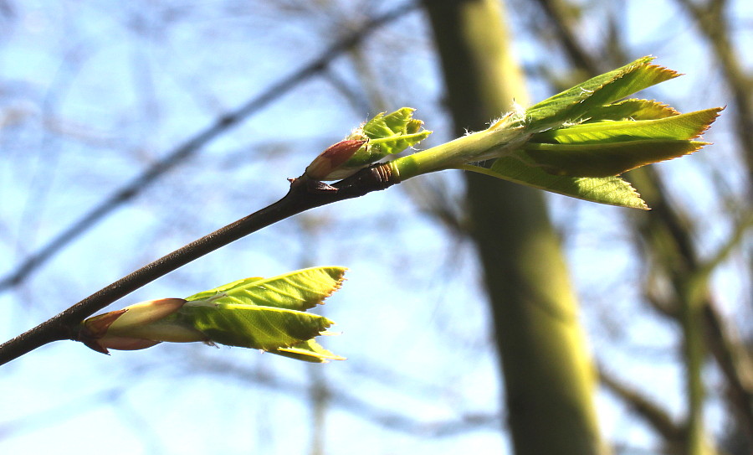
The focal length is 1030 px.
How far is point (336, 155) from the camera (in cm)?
10.6
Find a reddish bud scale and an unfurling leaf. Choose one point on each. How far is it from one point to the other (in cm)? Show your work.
Reddish bud scale: at (333, 158), depth ≈ 10.5 cm
Unfurling leaf: at (229, 317), depth ≈ 11.2 cm
Difference in the image plane ≈ 2.0 cm
Depth difference = 11.2 − 10.5 = 0.7 cm
Total distance = √(difference in the image plane² + depth difference²) = √(2.0² + 0.7²) = 2.1 cm
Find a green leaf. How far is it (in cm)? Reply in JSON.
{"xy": [565, 183], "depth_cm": 11.2}
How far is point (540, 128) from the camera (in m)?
0.110
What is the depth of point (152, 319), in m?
0.110
